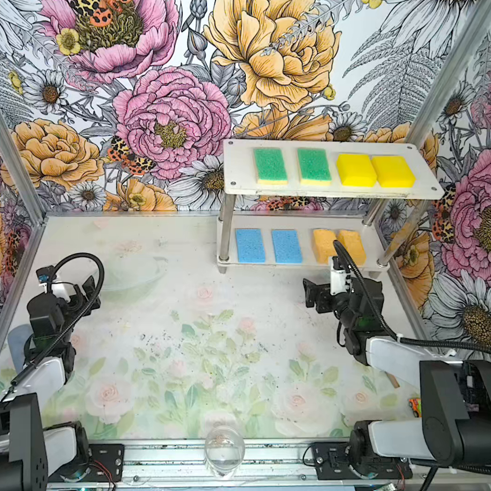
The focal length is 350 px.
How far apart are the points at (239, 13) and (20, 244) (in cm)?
94.1
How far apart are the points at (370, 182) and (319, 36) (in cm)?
38.4
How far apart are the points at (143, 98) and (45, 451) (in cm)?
84.8
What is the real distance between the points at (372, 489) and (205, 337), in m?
0.479
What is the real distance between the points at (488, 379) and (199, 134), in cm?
86.6
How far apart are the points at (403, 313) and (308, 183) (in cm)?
51.6
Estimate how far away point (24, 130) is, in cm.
103.7
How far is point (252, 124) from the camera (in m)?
1.032
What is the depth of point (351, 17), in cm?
83.0
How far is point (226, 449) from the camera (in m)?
0.787
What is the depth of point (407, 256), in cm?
111.5
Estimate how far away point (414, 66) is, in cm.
91.2
